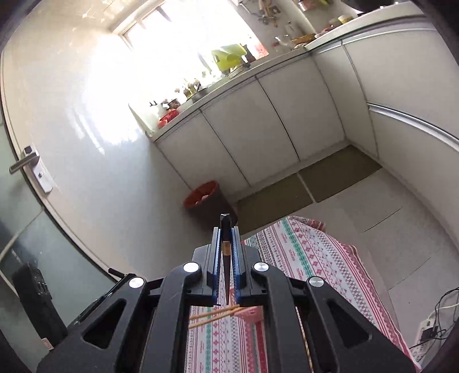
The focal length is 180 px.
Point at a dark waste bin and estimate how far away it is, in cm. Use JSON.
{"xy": [206, 209], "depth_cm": 106.7}
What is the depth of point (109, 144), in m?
0.76
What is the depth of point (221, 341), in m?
0.34
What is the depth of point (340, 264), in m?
0.34
